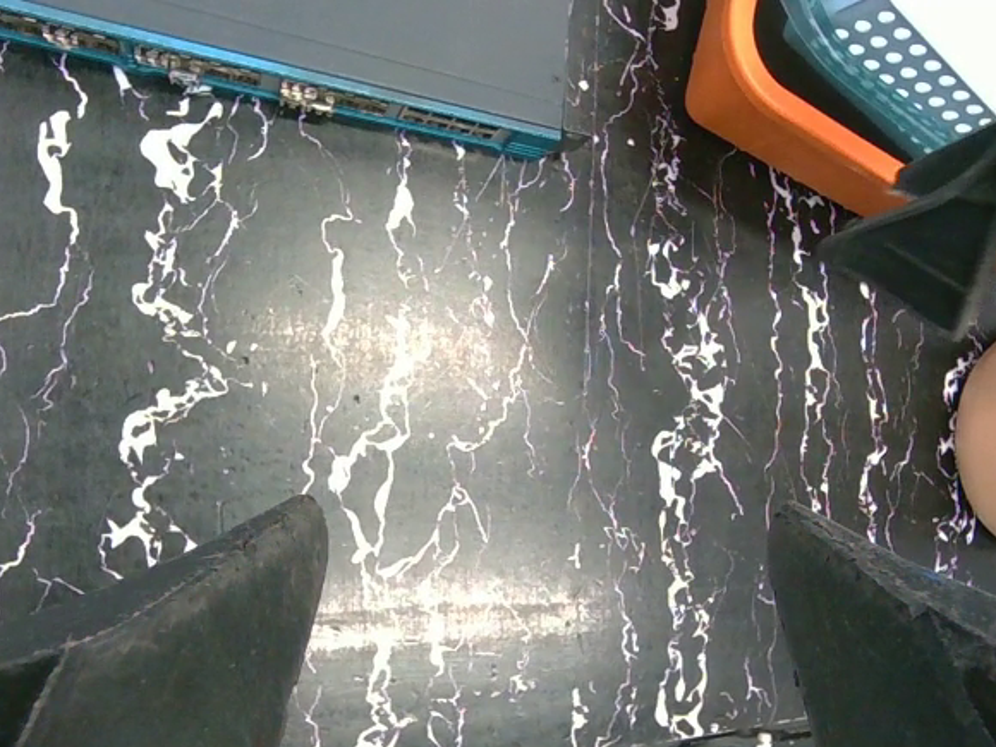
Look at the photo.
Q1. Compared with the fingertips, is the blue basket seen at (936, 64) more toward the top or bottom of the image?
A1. The blue basket seen at (936, 64) is closer to the top edge than the fingertips.

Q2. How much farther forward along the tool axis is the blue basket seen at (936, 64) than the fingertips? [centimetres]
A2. Still 34 centimetres.

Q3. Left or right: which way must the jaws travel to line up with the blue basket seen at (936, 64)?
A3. Right!

